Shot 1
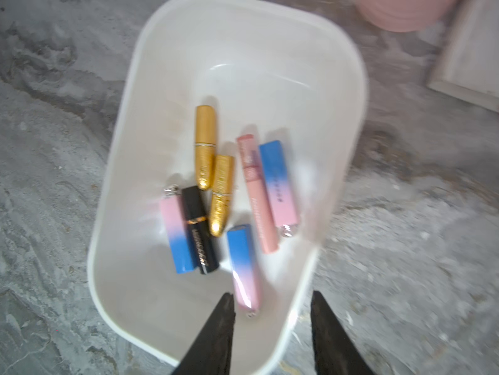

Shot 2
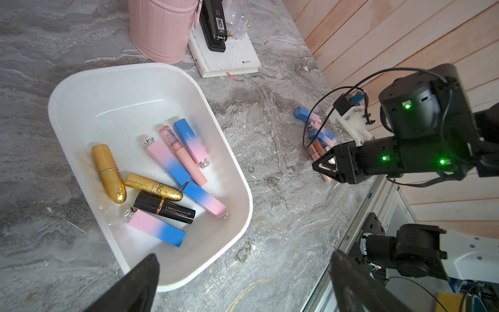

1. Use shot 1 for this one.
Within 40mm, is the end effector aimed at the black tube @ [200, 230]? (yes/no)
no
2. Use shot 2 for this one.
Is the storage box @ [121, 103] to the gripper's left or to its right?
left
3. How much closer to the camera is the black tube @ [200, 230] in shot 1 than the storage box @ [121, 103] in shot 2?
49mm
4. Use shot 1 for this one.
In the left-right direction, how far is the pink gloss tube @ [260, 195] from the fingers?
left by 14mm
